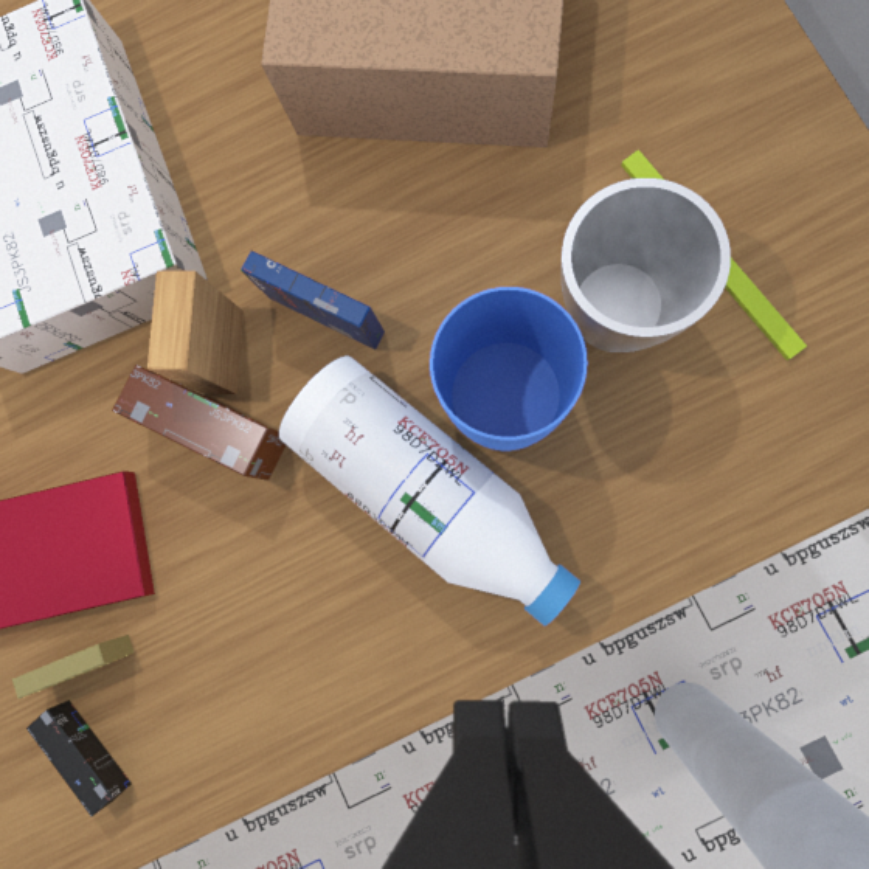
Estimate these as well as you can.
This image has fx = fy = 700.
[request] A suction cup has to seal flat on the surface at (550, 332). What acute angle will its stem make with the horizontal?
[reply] 2 degrees
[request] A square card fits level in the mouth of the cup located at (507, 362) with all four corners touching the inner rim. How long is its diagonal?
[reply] 69 millimeters
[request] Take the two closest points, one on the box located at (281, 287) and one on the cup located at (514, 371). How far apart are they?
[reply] 46 millimeters
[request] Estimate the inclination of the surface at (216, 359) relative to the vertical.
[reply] 0 degrees
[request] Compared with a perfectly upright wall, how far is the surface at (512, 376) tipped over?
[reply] 90 degrees
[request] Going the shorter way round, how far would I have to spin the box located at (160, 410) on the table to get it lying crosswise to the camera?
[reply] 26 degrees
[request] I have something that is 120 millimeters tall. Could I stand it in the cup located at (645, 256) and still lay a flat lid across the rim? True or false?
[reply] False
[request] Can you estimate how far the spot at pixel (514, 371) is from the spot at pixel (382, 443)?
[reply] 100 millimeters
